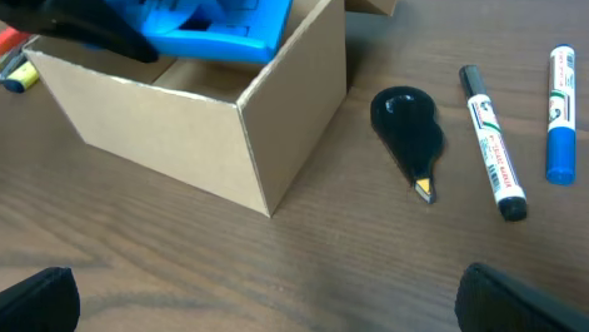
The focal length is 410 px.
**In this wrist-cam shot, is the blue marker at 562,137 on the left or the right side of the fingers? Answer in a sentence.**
To bring the tool in line with the blue marker at 562,137, nudge it right.

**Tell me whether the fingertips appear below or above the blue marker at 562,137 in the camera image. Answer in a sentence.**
In the camera image, the fingertips are below the blue marker at 562,137.

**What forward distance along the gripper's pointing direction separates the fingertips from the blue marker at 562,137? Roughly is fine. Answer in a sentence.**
In the pointing direction, the distance still to close between the jaws and the blue marker at 562,137 is 17 cm.

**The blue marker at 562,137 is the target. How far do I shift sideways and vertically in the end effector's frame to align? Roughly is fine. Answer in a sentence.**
The alignment correction needed for the blue marker at 562,137 in the tool frame is 19 cm right and 3 cm down.

